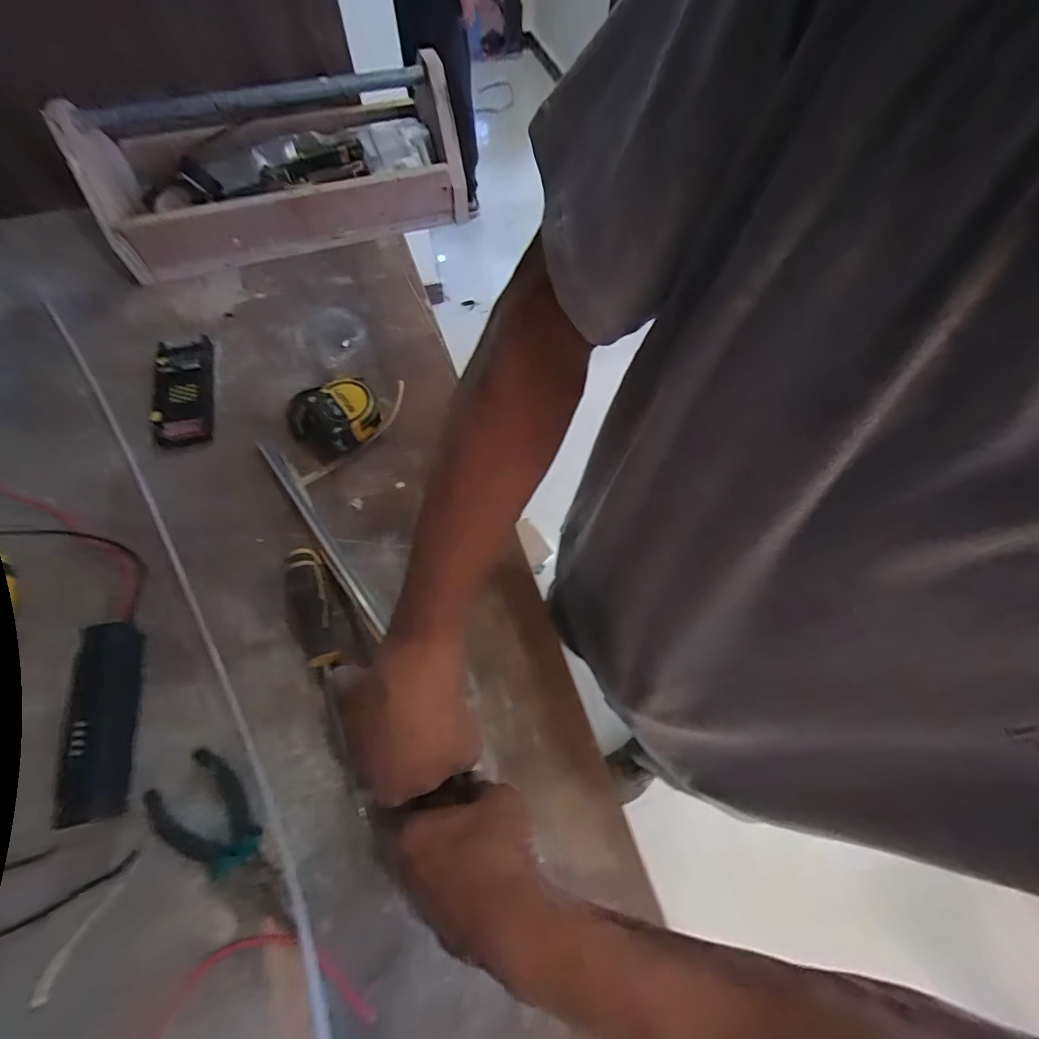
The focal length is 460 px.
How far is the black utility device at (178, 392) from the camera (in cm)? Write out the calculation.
Opposite edges: (181, 344), (180, 448)
Actual span ~ 11.7 cm
Span in pixels = sqrt((181 - 180)**2 + (448 - 344)**2) = 104 px
Depth = focal length * actual span / span in pixels = 460 * 11.7 / 104 = 51.8 cm
